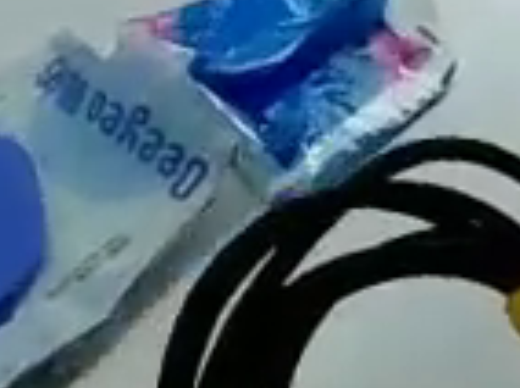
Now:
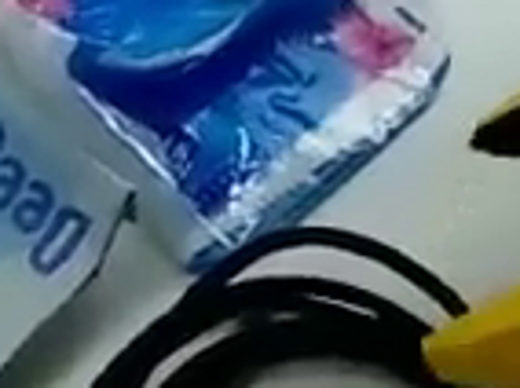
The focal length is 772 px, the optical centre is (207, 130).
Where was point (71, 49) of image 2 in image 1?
[190, 60]
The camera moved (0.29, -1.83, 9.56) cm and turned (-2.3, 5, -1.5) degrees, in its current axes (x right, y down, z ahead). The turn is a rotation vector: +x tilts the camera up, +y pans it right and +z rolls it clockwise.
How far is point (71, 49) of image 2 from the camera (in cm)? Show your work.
Match in image 1: (190, 60)
Lens distortion: small
Without the rotation = (190, 60) rotated by (2.3, -5, 1.5) degrees = (124, 27)
Shift in x = 124 − 71 = 53 px
Pixels from centre = 124 − 207 = -83 px
Depth = (focal length × move right − pixels from centre × move ahead) / shift = (772 × 0.29 − (-83) × 9.56) / 53 = (223.88 − (-793.48)) / 53 = 1017.36 / 53 = 19.2 cm
